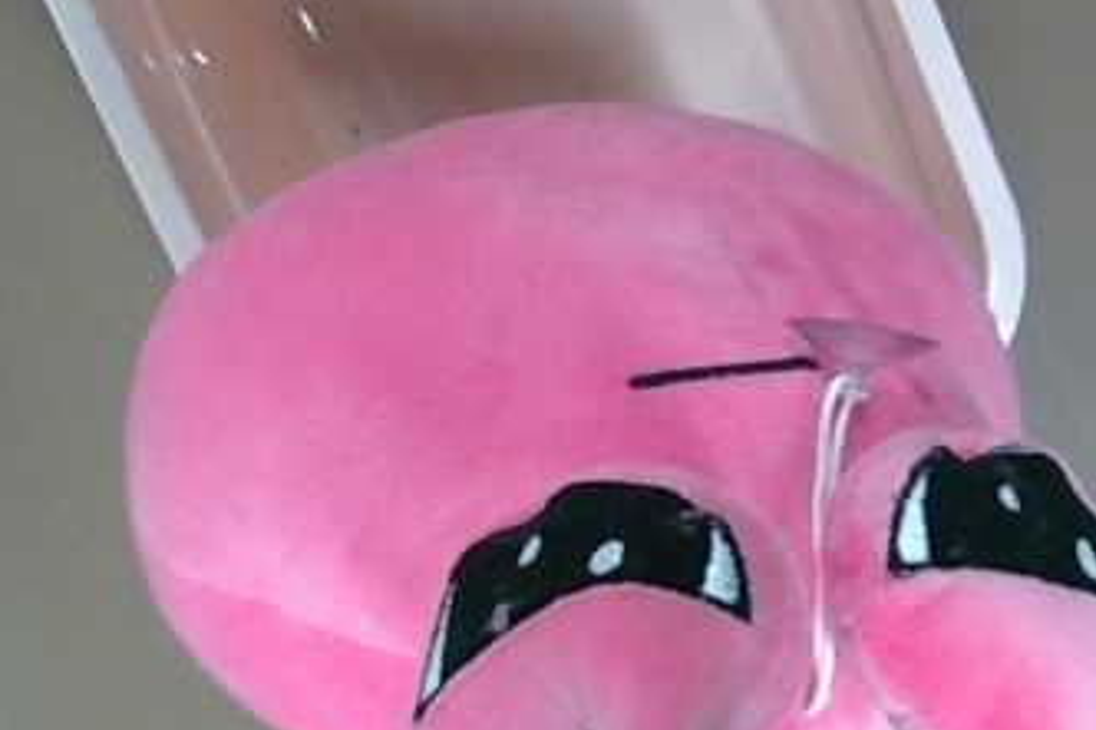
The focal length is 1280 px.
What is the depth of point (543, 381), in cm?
21.5
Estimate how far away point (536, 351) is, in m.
0.218
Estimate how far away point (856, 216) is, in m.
0.241
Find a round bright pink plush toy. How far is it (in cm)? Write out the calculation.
Location: (572, 424)
Edges: (141, 545), (1017, 424)
Apparent span = √((1017 − 141)² + (545 − 424)²) = 884 px
Actual span ≈ 15.5 cm
Depth = focal length × actual span / apparent span = 1280 × 15.5 / 884 = 22.4 cm
